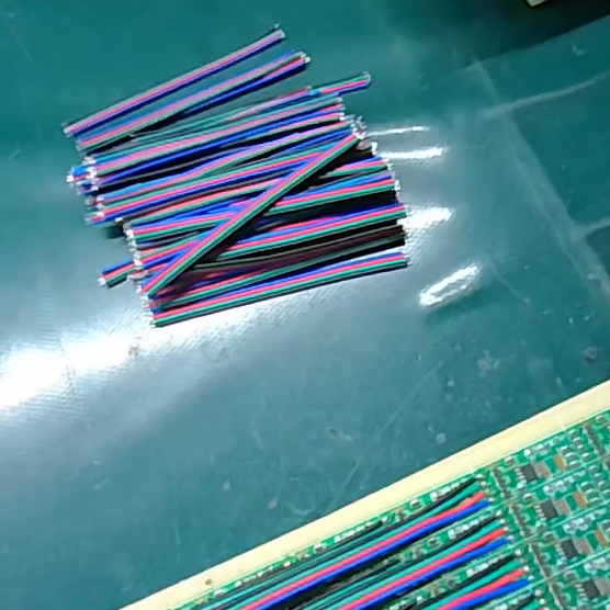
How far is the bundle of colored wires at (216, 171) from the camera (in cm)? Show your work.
Endpoints: (98, 283), (402, 203)
Real span ≈ 11.9 cm
Span in pixels = √((402 − 98)² + (283 − 203)²) = 314 px
Focal length ≈ 620 px
Depth = focal length × real span ÷ span in pixels = 620 × 11.9 ÷ 314 = 23.5 cm
